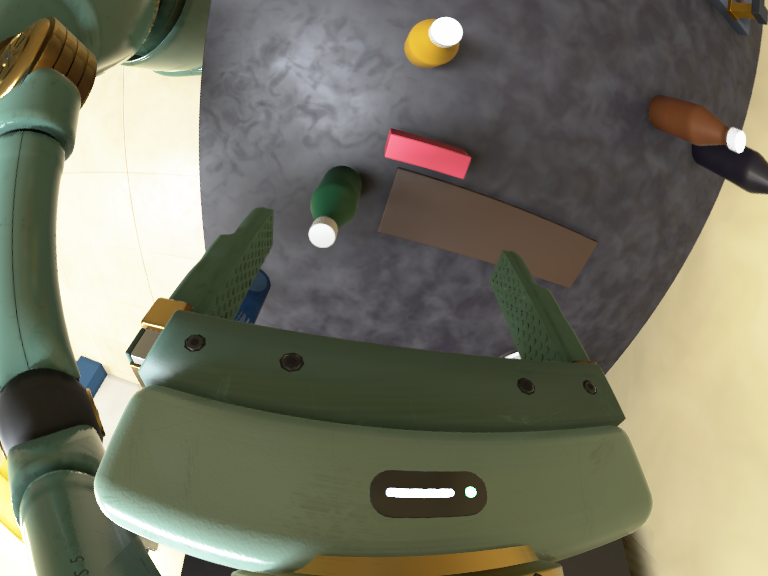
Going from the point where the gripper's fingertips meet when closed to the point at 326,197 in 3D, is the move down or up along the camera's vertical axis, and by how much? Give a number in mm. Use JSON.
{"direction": "up", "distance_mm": 74}

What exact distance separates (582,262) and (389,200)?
0.348 metres

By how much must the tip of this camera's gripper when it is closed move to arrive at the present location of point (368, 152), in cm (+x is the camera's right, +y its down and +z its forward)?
(-2.3, -15.7, 24.5)

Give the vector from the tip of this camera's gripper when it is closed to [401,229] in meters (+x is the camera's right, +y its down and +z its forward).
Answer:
(0.023, -0.064, 0.304)

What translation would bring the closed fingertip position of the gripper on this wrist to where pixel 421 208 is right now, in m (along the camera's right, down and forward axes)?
(0.050, -0.090, 0.284)

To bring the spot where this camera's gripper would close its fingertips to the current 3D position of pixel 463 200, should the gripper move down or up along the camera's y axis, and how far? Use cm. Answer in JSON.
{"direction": "up", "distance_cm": 10.1}

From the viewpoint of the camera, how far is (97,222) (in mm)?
1208

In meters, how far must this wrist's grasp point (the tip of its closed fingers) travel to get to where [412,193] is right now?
0.294

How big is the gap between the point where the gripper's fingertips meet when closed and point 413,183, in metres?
0.291

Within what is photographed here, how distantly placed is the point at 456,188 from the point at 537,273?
0.210 m

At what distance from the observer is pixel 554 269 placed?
49.2 cm

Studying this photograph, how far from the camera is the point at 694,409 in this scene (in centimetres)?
66.9

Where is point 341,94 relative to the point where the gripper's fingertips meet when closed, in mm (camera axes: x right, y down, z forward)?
(-55, -221, 199)

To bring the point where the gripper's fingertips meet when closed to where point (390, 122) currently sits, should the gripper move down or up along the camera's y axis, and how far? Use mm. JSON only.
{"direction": "up", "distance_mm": 190}

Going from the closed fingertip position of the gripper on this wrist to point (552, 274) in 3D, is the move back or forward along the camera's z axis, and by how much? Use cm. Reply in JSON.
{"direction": "forward", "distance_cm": 34.7}

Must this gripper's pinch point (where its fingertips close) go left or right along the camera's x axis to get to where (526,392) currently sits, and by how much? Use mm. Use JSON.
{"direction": "right", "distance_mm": 29}

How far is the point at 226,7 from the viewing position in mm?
265

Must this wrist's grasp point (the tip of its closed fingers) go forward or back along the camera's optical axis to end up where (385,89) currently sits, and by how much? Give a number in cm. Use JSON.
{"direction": "forward", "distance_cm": 19.5}

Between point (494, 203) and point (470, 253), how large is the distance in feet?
0.285

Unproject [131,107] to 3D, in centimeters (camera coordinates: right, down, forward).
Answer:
(-106.0, -75.8, 90.6)
